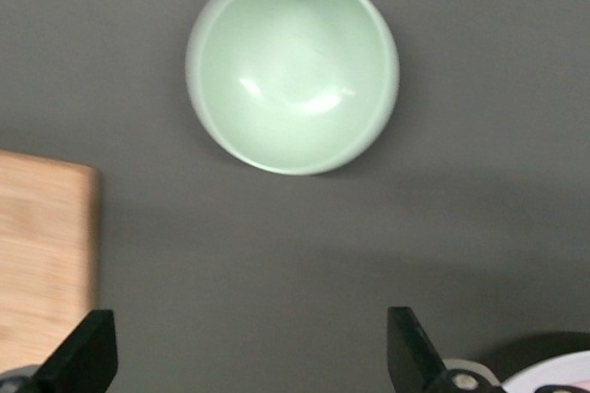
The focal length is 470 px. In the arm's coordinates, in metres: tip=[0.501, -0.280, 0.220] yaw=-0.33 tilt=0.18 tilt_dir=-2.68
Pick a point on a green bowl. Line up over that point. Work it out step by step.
Green bowl: at (292, 70)
Going straight down, the gripper lands at: (305, 179)
Error right in the picture ≈ -0.008 m
Error up in the picture ≈ 0.088 m
Picture right, in the arm's axes = (cos(yaw), sin(yaw)) = (cos(-0.33), sin(-0.33)) = (0.946, -0.324)
Picture up, in the arm's axes = (-sin(yaw), cos(yaw)) = (0.324, 0.946)
Move = error right × picture right + error up × picture up = -0.008 × (0.946, -0.324) + 0.088 × (0.324, 0.946) = (0.021, 0.086) m
Target = tip + move = (0.501, -0.280) + (0.021, 0.086) = (0.522, -0.194) m
Distance to move = √(0.021² + 0.086²) = 0.089 m
Already lined up (within 0.02 m)? 0.089 ≥ 0.02, so no
